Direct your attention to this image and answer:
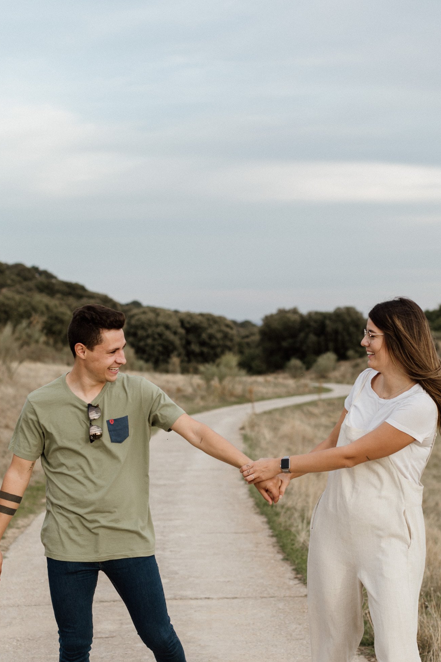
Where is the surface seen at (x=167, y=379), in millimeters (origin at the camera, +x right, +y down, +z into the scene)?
(-2830, 2614, 41610)

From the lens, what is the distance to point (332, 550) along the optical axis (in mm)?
3195

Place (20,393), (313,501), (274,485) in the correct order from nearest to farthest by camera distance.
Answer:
(274,485) < (313,501) < (20,393)

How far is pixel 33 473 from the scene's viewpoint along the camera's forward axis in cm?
1240

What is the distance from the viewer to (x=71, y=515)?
326cm

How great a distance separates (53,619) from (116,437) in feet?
9.03

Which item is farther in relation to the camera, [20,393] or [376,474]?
[20,393]

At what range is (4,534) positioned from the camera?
325 inches

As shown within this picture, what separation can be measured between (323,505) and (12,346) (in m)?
22.6

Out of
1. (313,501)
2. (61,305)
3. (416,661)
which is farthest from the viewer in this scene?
(61,305)

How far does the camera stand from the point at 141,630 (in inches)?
130

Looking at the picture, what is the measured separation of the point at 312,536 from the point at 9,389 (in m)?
20.1

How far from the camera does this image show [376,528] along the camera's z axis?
121 inches

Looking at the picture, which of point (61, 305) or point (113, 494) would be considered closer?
point (113, 494)

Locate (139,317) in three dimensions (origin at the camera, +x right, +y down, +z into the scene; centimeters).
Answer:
(-604, -97, 5736)

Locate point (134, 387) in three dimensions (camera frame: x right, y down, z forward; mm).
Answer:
(-380, 250, 3420)

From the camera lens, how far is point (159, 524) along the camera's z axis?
880 cm

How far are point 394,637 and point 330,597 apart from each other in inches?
12.3

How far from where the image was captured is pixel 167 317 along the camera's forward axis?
57.9 metres

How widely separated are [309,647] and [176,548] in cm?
326

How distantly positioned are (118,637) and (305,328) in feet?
210

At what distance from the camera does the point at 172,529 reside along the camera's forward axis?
338 inches

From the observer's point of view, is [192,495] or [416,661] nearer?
[416,661]
